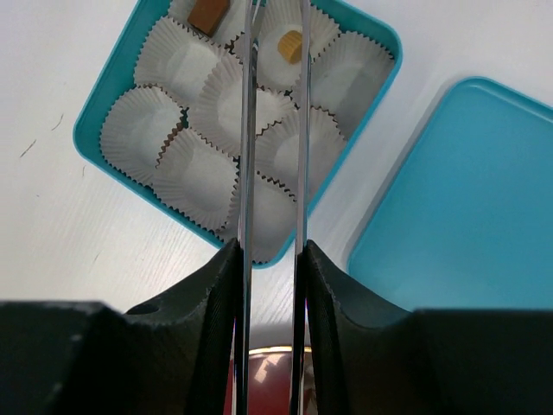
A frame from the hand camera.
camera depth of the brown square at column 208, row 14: 10.7 in
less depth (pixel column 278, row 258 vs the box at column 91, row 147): Pixel column 278, row 258
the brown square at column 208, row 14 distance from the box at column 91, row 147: 5.6 in
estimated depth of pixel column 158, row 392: 2.0 in
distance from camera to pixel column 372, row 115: 10.6 in
